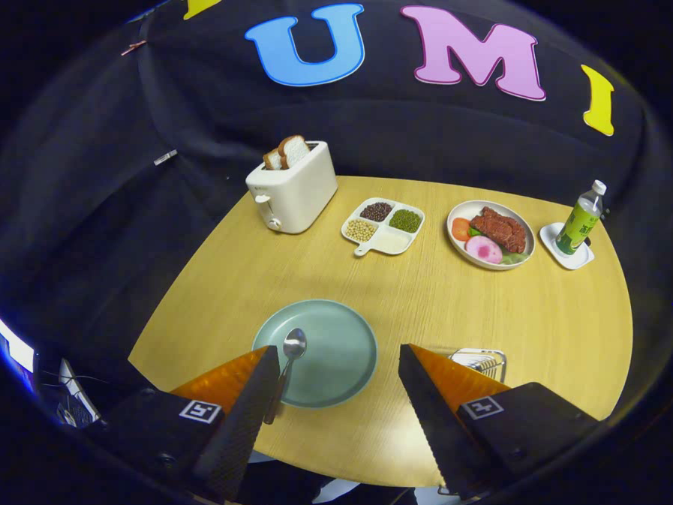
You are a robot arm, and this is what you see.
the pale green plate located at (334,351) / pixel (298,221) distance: 13 in
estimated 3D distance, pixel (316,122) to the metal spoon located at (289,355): 28 in
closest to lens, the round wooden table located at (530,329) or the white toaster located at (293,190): The round wooden table
